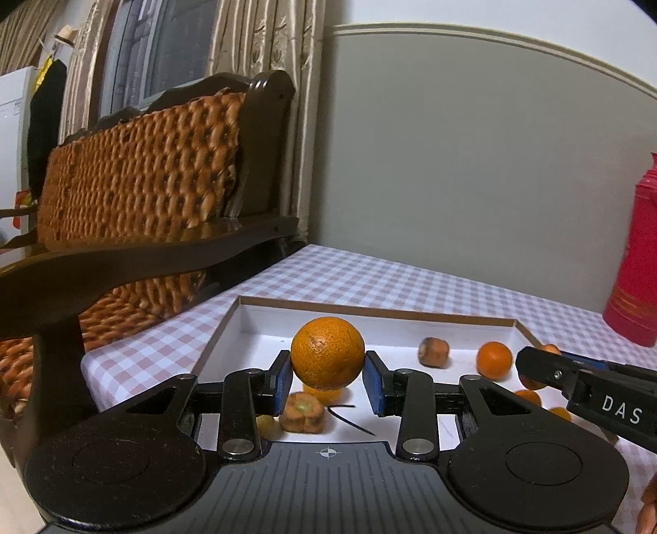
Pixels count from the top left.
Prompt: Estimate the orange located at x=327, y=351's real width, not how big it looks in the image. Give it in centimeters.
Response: Just about 3.5 cm.

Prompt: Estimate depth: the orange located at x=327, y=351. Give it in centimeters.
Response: About 13.6 cm.

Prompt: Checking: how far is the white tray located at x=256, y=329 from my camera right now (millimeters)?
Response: Its depth is about 323 mm.

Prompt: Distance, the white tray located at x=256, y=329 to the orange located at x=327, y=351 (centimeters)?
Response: My estimate is 20.3 cm.

